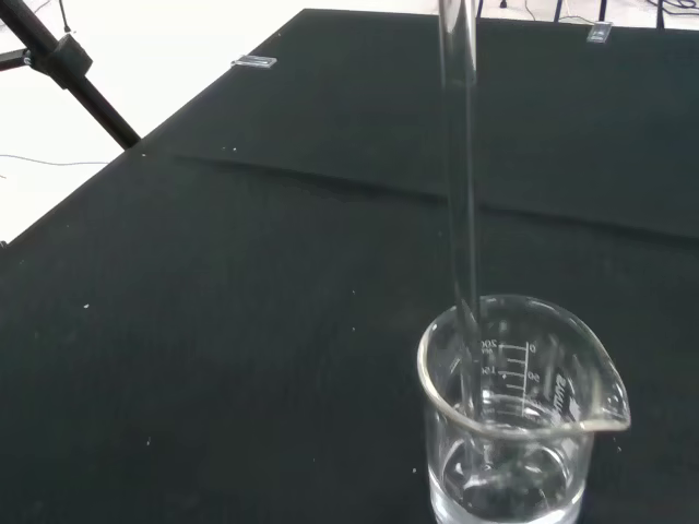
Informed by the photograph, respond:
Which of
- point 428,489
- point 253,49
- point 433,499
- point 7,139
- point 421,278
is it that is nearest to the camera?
point 433,499

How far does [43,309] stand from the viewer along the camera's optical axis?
1.432 ft

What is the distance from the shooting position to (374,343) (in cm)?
38.6

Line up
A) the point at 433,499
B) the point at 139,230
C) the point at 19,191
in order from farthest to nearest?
1. the point at 19,191
2. the point at 139,230
3. the point at 433,499

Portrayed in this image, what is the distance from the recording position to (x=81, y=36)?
9.156 ft

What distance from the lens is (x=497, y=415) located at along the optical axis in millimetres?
302

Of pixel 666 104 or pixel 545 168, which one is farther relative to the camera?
pixel 666 104

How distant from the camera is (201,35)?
8.725 ft

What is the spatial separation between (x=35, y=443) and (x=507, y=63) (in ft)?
1.672

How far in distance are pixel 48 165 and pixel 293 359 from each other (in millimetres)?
1740

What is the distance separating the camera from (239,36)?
2617 millimetres

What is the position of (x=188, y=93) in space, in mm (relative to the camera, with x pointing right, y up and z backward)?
(-560, 579, -2285)

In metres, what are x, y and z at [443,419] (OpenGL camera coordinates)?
(0.032, -0.055, -0.235)

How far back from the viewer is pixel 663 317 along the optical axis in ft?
1.248

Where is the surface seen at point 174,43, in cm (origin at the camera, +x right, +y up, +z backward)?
(-69.9, 86.3, -263.4)

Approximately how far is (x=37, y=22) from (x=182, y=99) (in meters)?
1.765

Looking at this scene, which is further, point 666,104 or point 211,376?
point 666,104

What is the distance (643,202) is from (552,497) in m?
0.257

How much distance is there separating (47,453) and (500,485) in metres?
0.232

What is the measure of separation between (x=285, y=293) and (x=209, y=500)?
0.143 m

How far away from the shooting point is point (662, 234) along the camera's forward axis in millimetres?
433

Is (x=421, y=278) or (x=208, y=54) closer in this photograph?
(x=421, y=278)

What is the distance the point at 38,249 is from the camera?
48.7cm
